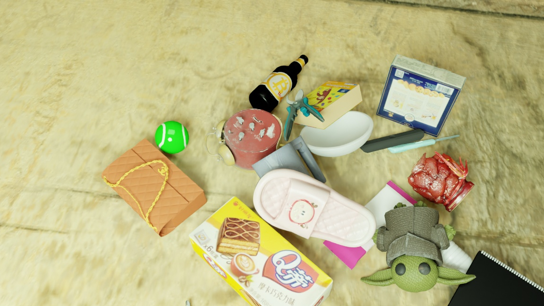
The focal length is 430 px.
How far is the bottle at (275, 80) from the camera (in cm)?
96.7
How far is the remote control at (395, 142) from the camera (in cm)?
90.7
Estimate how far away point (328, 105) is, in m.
0.895
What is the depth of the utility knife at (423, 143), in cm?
91.7
